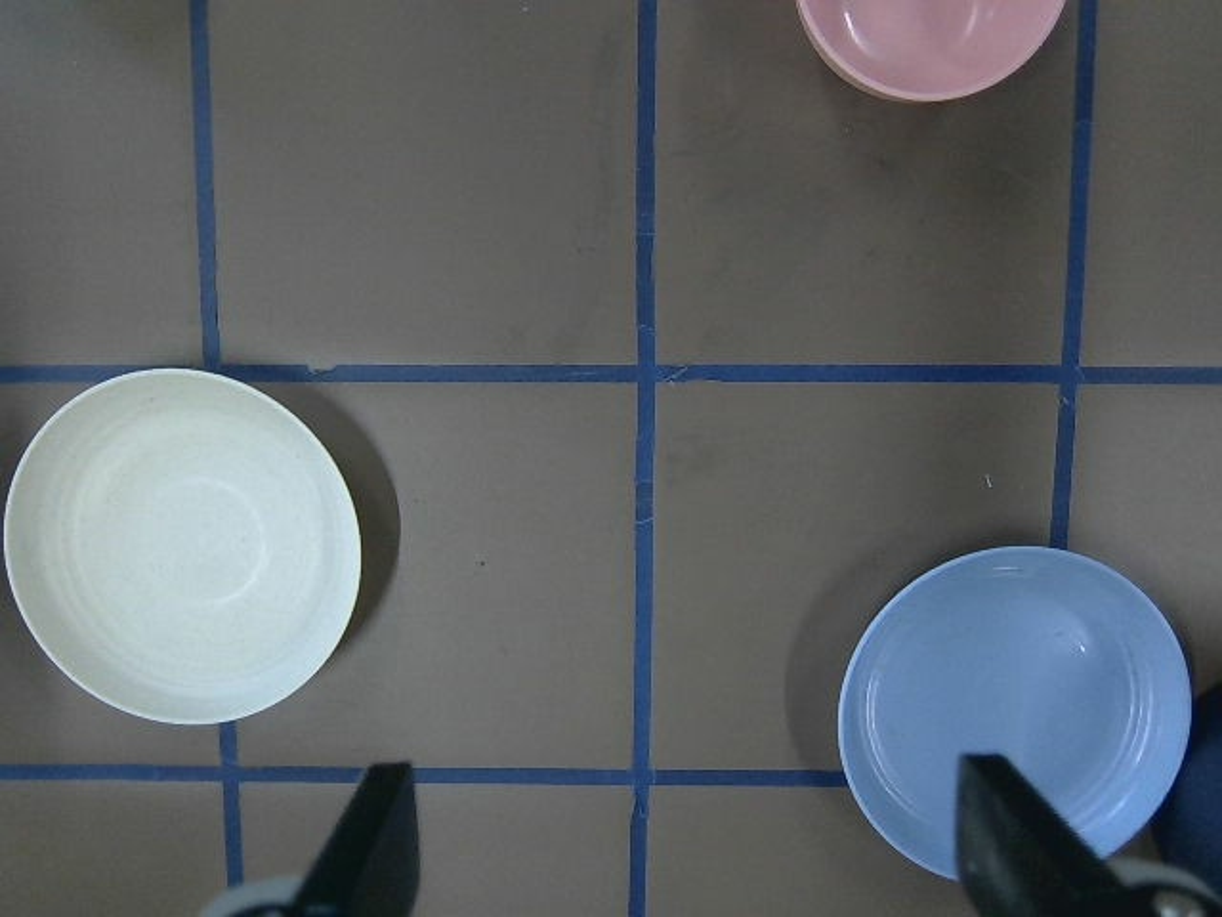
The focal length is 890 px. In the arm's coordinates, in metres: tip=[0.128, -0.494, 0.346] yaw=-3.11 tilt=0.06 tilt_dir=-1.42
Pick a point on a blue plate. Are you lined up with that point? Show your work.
Blue plate: at (1028, 654)
Spot straight below the gripper: (642, 525)
Error right in the picture ≈ 0.222 m
Error up in the picture ≈ -0.080 m
Picture right, in the arm's axes = (cos(yaw), sin(yaw)) = (cos(-3.11), sin(-3.11)) = (-1.000, -0.032)
Picture up, in the arm's axes = (-sin(yaw), cos(yaw)) = (0.032, -1.000)
Move = error right × picture right + error up × picture up = 0.222 × (-1.000, -0.032) + (-0.080) × (0.032, -1.000) = (-0.225, 0.073) m
Target = tip + move = (0.128, -0.494) + (-0.225, 0.073) = (-0.097, -0.421) m
Length of the move = √((-0.225)² + 0.073²) = 0.237 m
Lined up (within 0.02 m)? 0.237 ≥ 0.02, so no
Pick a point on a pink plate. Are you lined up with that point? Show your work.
Pink plate: at (902, 48)
Spot straight below the gripper: (642, 525)
Error right in the picture ≈ 0.145 m
Error up in the picture ≈ 0.257 m
Picture right, in the arm's axes = (cos(yaw), sin(yaw)) = (cos(-3.11), sin(-3.11)) = (-1.000, -0.032)
Picture up, in the arm's axes = (-sin(yaw), cos(yaw)) = (0.032, -1.000)
Move = error right × picture right + error up × picture up = 0.145 × (-1.000, -0.032) + 0.257 × (0.032, -1.000) = (-0.137, -0.262) m
Target = tip + move = (0.128, -0.494) + (-0.137, -0.262) = (-0.009, -0.756) m
Length of the move = √((-0.137)² + (-0.262)²) = 0.296 m
Lined up (within 0.02 m)? 0.296 ≥ 0.02, so no
